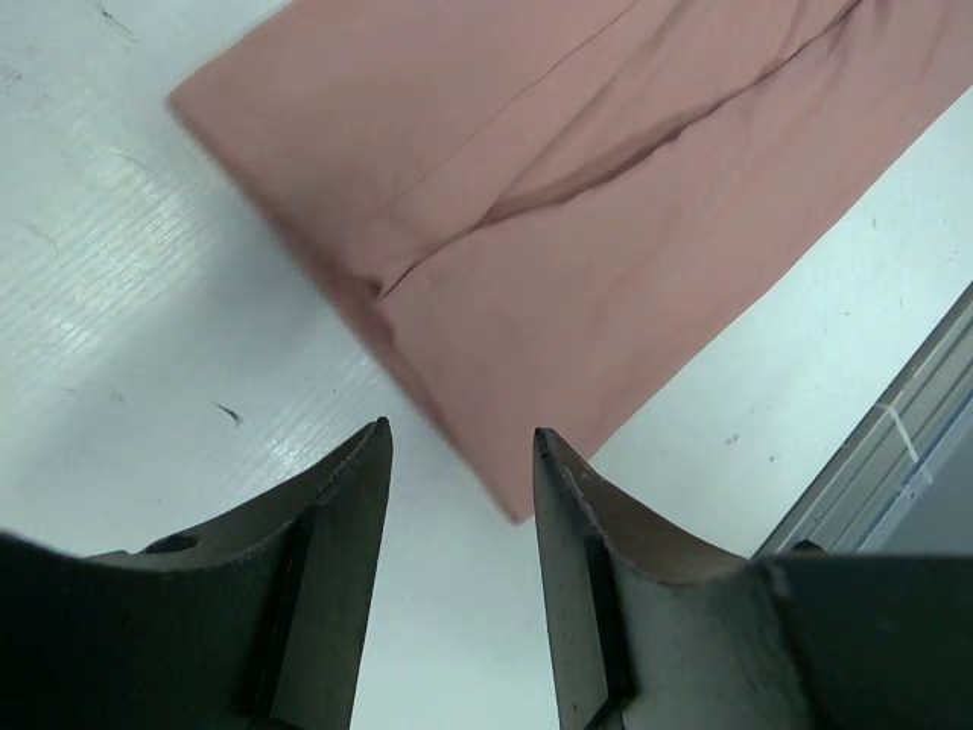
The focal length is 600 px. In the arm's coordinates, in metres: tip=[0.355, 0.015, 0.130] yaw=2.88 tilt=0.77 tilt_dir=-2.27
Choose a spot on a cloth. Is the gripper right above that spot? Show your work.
Cloth: at (538, 193)
Spot straight below the gripper: (366, 358)
Error right in the image ≈ 0.082 m
Error up in the image ≈ 0.073 m
Image right, in the arm's axes = (cos(yaw), sin(yaw)) = (cos(2.88), sin(2.88)) = (-0.966, 0.259)
Image up, in the arm's axes = (-sin(yaw), cos(yaw)) = (-0.259, -0.966)
Move = error right × image right + error up × image up = 0.082 × (-0.966, 0.259) + 0.073 × (-0.259, -0.966) = (-0.098, -0.049) m
Target = tip + move = (0.355, 0.015) + (-0.098, -0.049) = (0.257, -0.034) m
Length of the move = √((-0.098)² + (-0.049)²) = 0.110 m
Lined up (within 0.02 m)? 0.110 ≥ 0.02, so no
